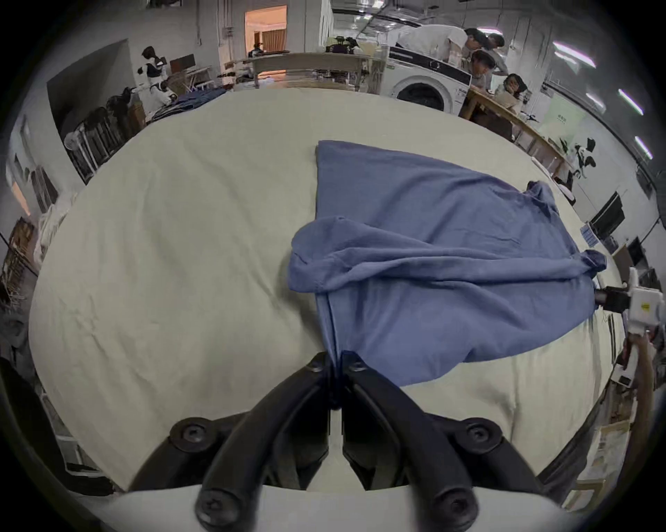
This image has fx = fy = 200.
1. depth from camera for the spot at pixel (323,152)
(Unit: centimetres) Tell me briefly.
About 24 cm.
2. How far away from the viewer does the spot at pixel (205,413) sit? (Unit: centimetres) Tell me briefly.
Around 10 cm.
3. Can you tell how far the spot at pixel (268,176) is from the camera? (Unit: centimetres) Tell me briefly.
Approximately 22 cm.
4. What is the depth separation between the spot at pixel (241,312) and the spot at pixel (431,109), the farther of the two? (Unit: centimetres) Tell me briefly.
About 45 cm further away.
